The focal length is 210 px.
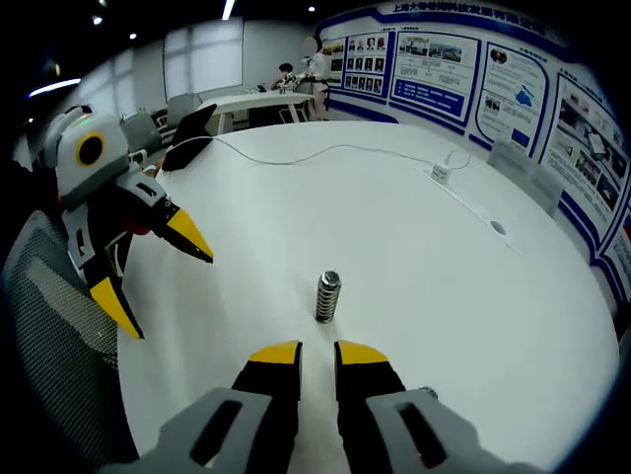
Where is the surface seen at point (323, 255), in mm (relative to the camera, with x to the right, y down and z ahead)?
(5, 12, 223)

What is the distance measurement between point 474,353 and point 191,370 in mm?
258

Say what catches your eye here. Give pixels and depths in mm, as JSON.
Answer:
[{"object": "spring", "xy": [327, 296], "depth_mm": 139}]

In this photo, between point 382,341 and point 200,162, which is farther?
point 200,162

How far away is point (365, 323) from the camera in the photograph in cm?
16.9

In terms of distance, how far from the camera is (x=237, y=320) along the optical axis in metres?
0.163

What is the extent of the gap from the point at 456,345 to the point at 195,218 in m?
0.350

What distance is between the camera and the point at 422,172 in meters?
0.416

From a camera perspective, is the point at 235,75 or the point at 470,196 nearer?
the point at 470,196

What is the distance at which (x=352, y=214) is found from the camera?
0.278 m

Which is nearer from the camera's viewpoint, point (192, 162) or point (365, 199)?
point (365, 199)

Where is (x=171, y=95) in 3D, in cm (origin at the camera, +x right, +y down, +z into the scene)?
(-291.5, -292.0, 248.5)

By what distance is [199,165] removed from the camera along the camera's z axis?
38.9 centimetres

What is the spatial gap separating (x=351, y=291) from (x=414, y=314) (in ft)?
0.218

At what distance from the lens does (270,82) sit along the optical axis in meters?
3.297

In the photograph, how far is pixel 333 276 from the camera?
134mm

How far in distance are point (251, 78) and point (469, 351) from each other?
4804 millimetres

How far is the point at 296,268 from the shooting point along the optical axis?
0.685 ft
